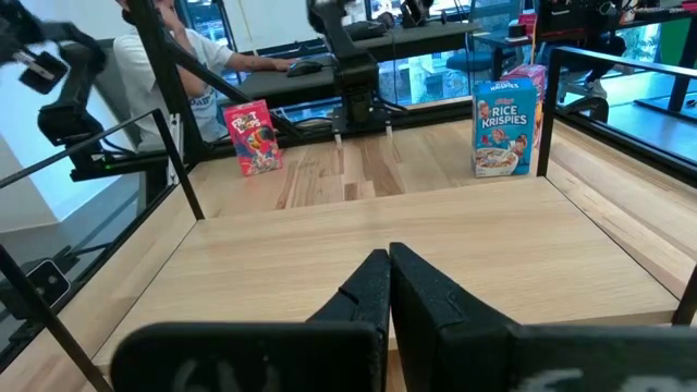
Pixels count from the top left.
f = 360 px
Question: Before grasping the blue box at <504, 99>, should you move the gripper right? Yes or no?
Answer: yes

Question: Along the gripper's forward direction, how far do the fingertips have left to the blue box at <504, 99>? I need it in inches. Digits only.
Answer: 14.6

